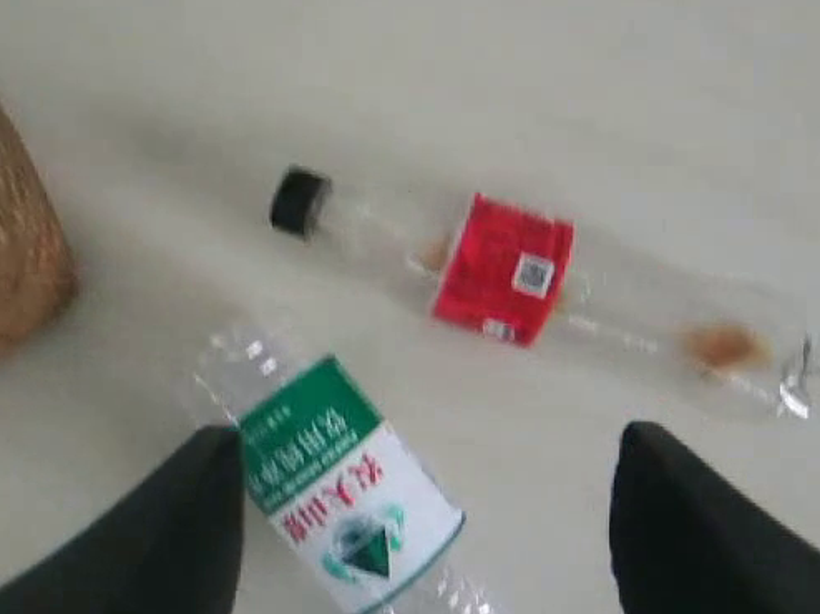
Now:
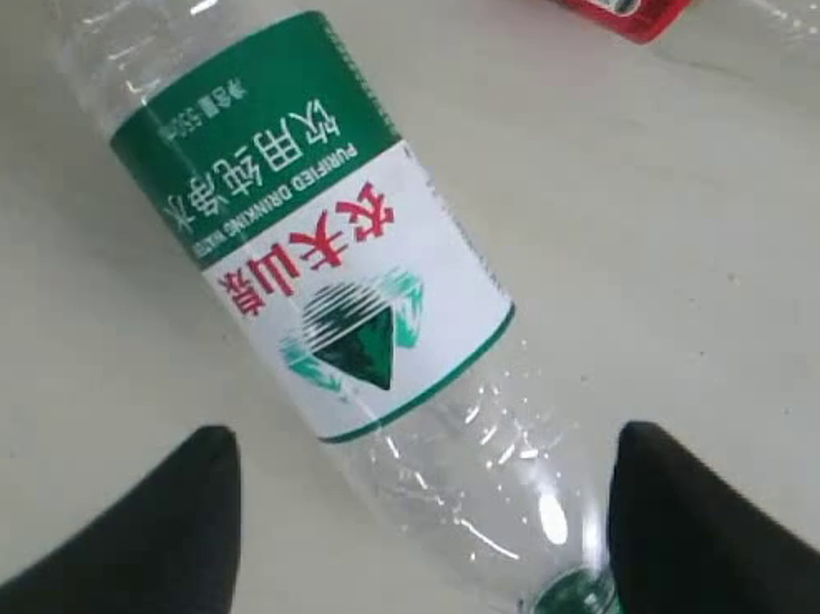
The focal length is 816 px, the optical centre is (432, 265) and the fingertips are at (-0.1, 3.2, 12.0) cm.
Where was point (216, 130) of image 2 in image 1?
[276, 433]
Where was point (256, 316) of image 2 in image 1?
[304, 541]
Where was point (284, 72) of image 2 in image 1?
[313, 395]
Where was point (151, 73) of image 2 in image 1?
[240, 407]
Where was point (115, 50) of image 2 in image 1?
[217, 395]
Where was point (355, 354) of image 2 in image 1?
[366, 558]
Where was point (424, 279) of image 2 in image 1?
[403, 507]
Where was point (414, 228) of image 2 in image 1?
[395, 475]
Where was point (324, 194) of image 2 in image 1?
[339, 463]
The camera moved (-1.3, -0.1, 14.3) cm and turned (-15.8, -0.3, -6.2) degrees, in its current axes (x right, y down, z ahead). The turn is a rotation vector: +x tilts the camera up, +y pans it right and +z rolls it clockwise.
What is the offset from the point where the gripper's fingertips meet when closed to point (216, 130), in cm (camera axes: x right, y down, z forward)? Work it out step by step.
In image 1: (276, 433)
Lens distortion: small
Without the rotation = (276, 433) rotated by (15.8, 0.3, 6.2) degrees = (278, 189)
Shift in x = 278 - 216 = 62 px
Pixels from centre = 278 - 432 = -154 px
Depth = (focal length * move right - pixels from centre * move ahead) / shift = (816 * (-1.3) - (-154) * 14.3) / 62 = (-1060.8 - (-2202.2)) / 62 = 1141.4 / 62 = 18.4 cm
Right of the camera = (x - centre x) * depth / focal length = (216 - 432) * 18.4 / 816 = -4.9 cm
Down from the camera = (y - centre y) * depth / focal length = (130 - 265) * 18.4 / 816 = -3.0 cm
From the fingertips = (right, down, depth) - fingertips = (-4.9, -3.0, 18.4) - (-0.1, 3.2, 12.0) = (-4.8, -6.2, 6.4) cm
Would the fingertips close on that exact spot? no
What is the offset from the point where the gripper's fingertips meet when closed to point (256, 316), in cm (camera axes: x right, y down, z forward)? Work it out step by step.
In image 1: (304, 541)
Lens distortion: small
Without the rotation = (304, 541) rotated by (15.8, 0.3, 6.2) degrees = (299, 292)
Shift in x = 299 - 256 = 43 px
Pixels from centre = 299 - 432 = -133 px
Depth = (focal length * move right - pixels from centre * move ahead) / shift = (816 * (-1.3) - (-133) * 14.3) / 43 = (-1060.8 - (-1901.9)) / 43 = 841.1 / 43 = 19.6 cm
Right of the camera = (x - centre x) * depth / focal length = (256 - 432) * 19.6 / 816 = -4.2 cm
Down from the camera = (y - centre y) * depth / focal length = (316 - 265) * 19.6 / 816 = 1.2 cm
From the fingertips = (right, down, depth) - fingertips = (-4.2, 1.2, 19.6) - (-0.1, 3.2, 12.0) = (-4.1, -2.0, 7.6) cm
Would the fingertips close on that exact spot? no
